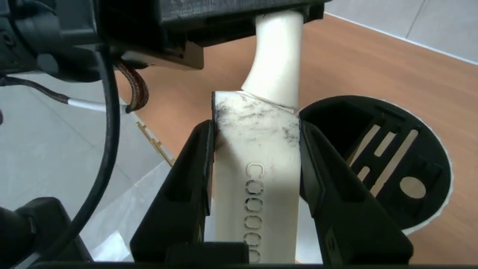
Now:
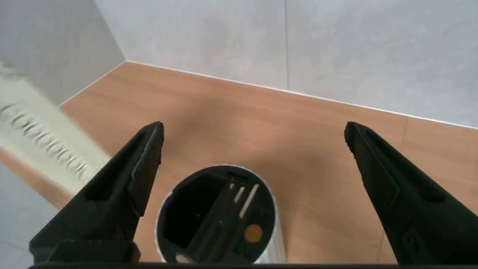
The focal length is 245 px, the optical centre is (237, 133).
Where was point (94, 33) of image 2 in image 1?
out of view
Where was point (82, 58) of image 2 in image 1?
out of view
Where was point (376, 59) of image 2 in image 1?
out of view
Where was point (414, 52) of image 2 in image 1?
out of view
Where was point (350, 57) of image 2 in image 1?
out of view
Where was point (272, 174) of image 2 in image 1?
hidden
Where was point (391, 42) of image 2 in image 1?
out of view
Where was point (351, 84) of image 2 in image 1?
out of view
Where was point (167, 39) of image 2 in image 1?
out of view
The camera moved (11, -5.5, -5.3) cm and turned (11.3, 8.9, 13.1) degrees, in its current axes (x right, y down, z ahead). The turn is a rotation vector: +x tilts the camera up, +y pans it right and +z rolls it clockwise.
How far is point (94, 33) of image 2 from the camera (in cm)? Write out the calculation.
In image 1: out of view, so can't triangulate
Estimated depth: about 99.0 cm
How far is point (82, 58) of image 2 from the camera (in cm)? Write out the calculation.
In image 1: out of view, so can't triangulate
Estimated depth: about 98.3 cm
